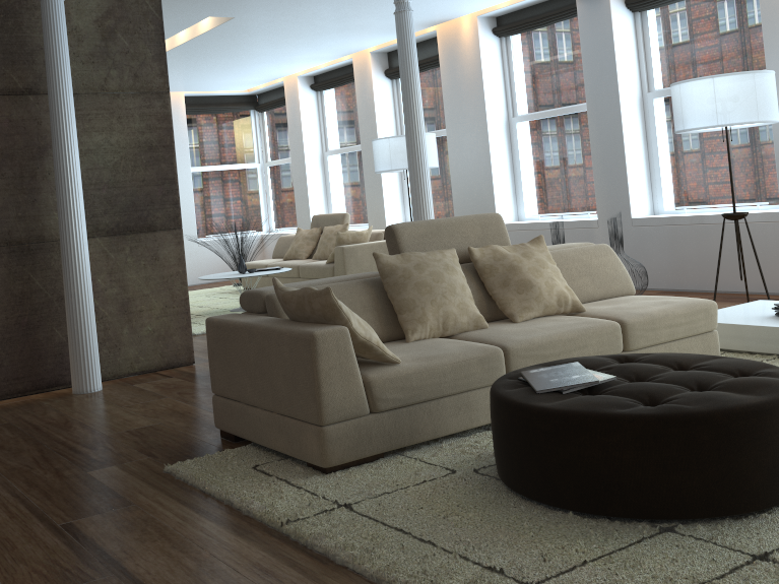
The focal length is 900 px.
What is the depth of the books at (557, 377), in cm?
327.4
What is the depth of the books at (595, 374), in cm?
327.3
